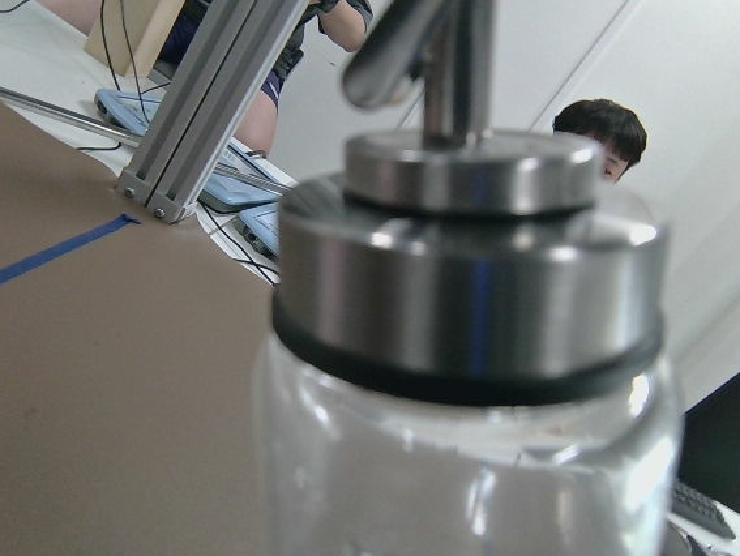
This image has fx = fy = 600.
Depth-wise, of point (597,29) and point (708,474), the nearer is point (708,474).
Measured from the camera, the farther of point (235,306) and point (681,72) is point (681,72).
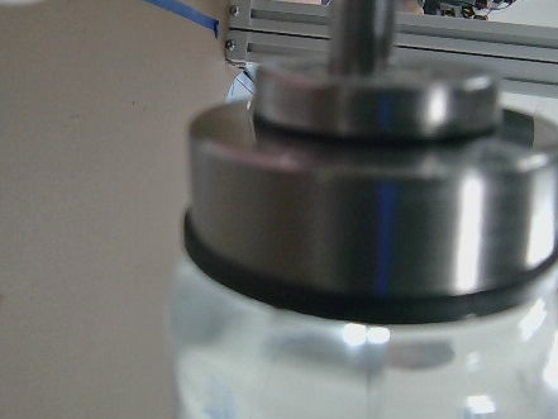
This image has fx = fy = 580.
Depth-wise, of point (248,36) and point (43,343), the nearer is point (43,343).
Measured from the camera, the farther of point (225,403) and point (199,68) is point (199,68).
